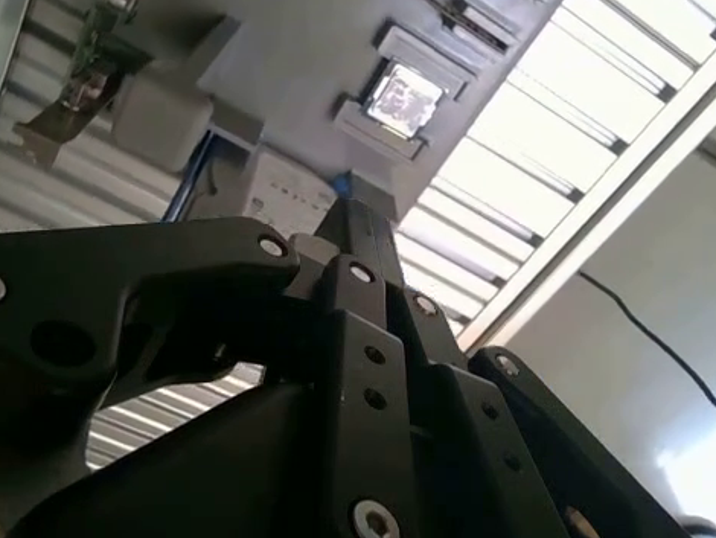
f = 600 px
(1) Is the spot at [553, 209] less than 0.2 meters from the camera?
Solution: No
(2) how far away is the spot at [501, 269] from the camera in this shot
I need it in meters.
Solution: 0.423 meters
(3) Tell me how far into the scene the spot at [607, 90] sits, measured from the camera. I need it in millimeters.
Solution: 354 millimeters
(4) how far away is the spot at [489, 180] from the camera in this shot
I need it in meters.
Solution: 0.384 meters
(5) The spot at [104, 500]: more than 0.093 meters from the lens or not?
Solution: No
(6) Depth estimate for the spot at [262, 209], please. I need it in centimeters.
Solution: 29.9 centimeters
